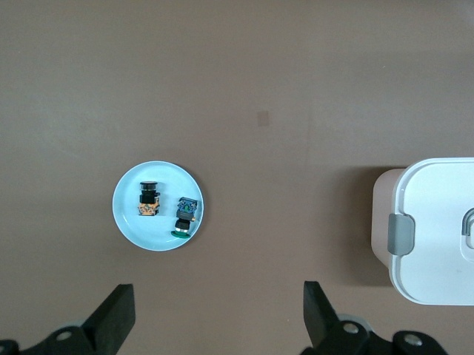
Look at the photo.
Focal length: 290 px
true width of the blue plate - 18.5 cm
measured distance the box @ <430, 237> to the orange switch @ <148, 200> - 49.4 cm
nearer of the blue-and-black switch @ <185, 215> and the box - the box
